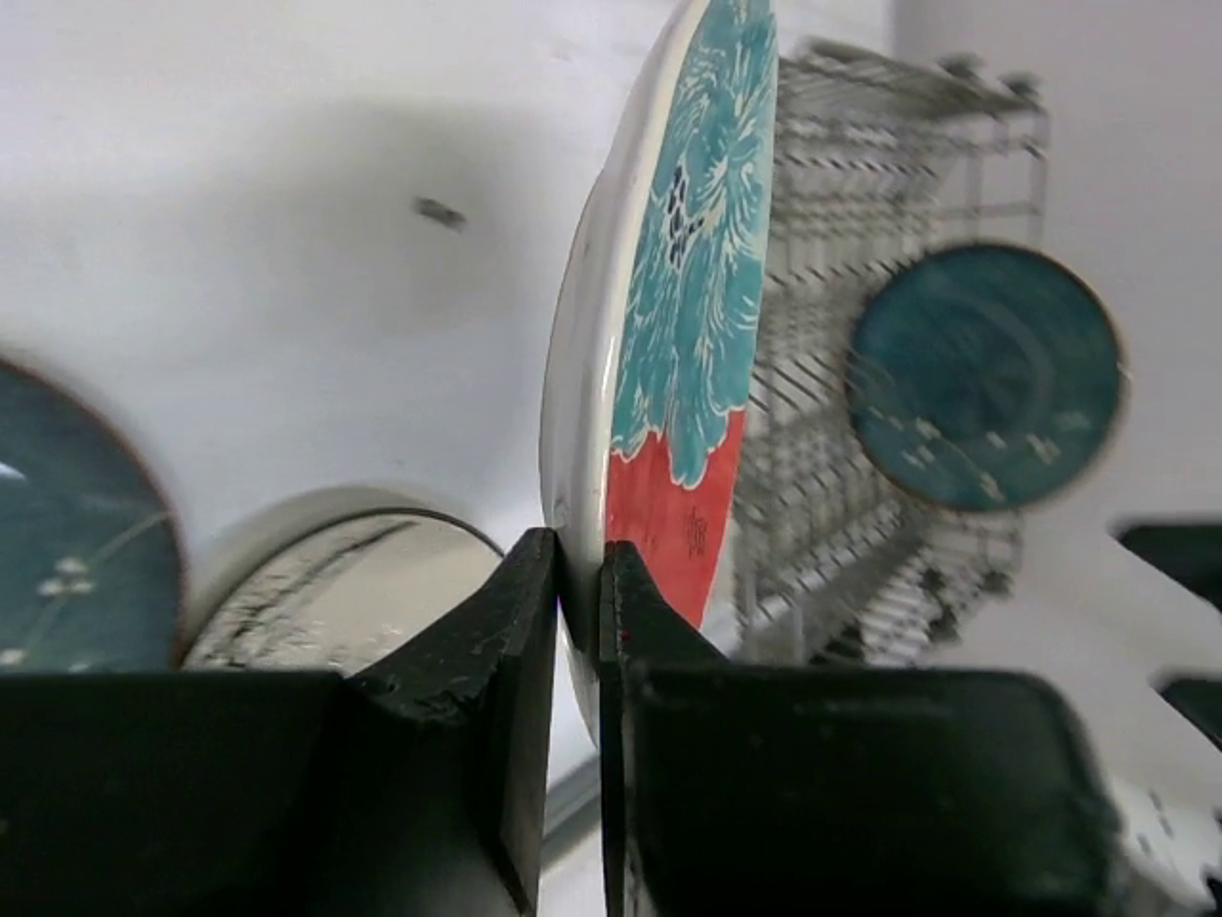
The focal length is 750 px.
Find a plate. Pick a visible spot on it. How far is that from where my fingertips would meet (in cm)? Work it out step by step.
Where the fingertips would meet: pixel (580, 549), depth: about 14.9 cm
Plate: pixel (986, 358), depth: about 57.5 cm
Ahead = object depth - fingertip depth = 57.5 - 14.9 = 42.6 cm
Right of the fingertips: about 29.5 cm
Down from the fingertips: about -9.9 cm
Straight-line distance = sqrt(ahead^2 + right^2 + down^2) = sqrt(42.6^2 + 29.5^2 + (-9.9)^2) = 52.8 cm
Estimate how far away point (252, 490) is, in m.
0.356
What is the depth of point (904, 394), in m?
0.628
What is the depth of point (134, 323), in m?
0.313
